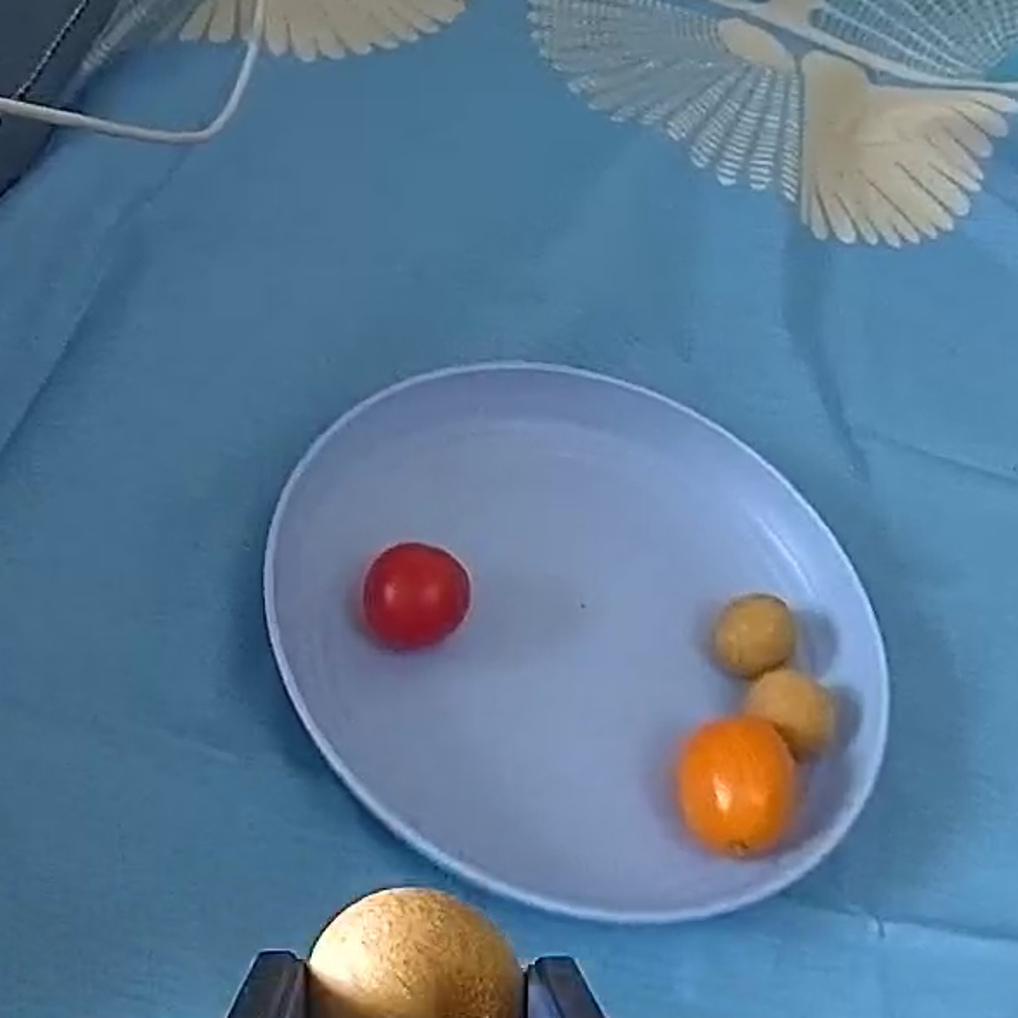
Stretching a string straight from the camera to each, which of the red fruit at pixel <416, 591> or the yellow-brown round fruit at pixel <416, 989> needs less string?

The yellow-brown round fruit

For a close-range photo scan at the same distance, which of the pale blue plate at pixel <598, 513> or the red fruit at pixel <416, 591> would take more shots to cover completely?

The pale blue plate

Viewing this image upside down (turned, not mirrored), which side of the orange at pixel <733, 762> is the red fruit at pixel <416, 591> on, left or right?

Right

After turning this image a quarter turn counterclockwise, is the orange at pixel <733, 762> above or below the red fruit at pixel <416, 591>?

Above

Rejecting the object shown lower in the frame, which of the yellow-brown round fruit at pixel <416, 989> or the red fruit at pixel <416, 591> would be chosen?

The red fruit

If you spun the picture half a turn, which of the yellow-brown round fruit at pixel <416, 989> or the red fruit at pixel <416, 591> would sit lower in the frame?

The red fruit

